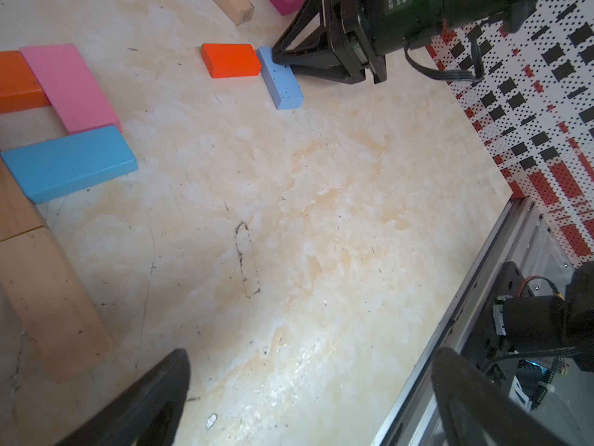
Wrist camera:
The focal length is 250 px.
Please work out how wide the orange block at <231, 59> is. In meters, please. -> 0.030 meters
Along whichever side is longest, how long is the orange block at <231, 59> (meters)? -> My estimate is 0.052 meters.
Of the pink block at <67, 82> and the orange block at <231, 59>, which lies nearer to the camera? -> The pink block, by the look of it.
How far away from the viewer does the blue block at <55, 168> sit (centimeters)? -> I'd estimate 14.9 centimeters.
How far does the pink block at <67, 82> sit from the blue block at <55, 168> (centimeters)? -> roughly 5.8 centimeters
